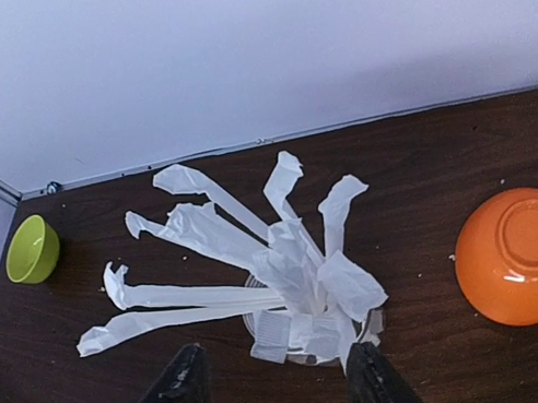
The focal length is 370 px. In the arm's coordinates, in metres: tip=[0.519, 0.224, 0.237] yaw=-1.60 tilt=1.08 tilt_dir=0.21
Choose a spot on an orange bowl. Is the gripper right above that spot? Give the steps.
Orange bowl: at (521, 245)
Going straight down, the gripper lands at: (390, 375)
Gap right in the picture: about 0.114 m
Gap up in the picture: about 0.068 m
Picture right, in the arm's axes = (cos(yaw), sin(yaw)) = (cos(-1.60), sin(-1.60)) = (-0.029, -1.000)
Picture up, in the arm's axes = (-sin(yaw), cos(yaw)) = (1.000, -0.029)
Move = gap right * picture right + gap up * picture up = 0.114 * (-0.029, -1.000) + 0.068 * (1.000, -0.029) = (0.065, -0.116) m
Goal = tip + move = (0.519, 0.224) + (0.065, -0.116) = (0.584, 0.108) m
Distance to move = sqrt(0.065^2 + (-0.116)^2) = 0.133 m
Lined up (within 0.02 m)? 0.133 >= 0.02, so no
